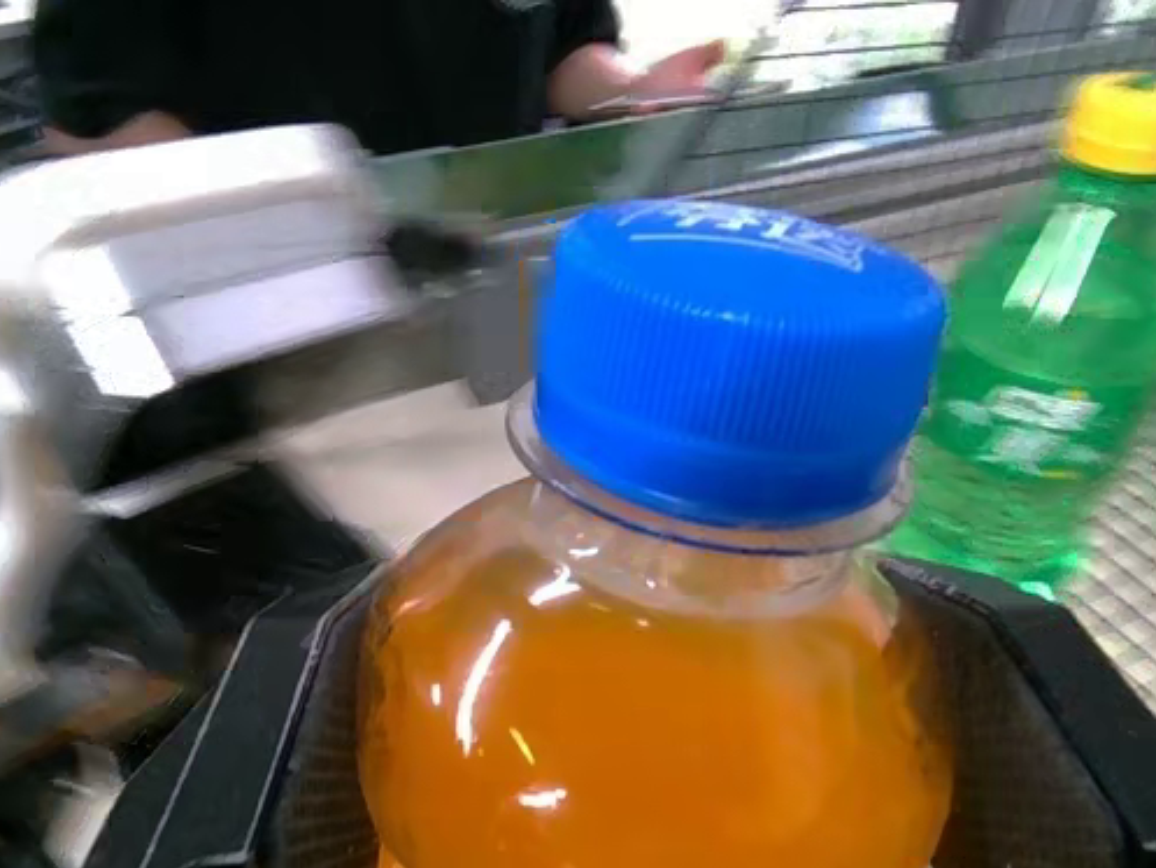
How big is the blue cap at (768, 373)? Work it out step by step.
Actual span ~ 2.8 cm
Edge pixels: (540, 322), (921, 408)
Apparent span = sqrt((921 - 540)**2 + (408 - 322)**2) = 391 px
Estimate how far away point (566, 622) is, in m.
0.07
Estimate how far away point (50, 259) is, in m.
0.10
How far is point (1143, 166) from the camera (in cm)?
20.1
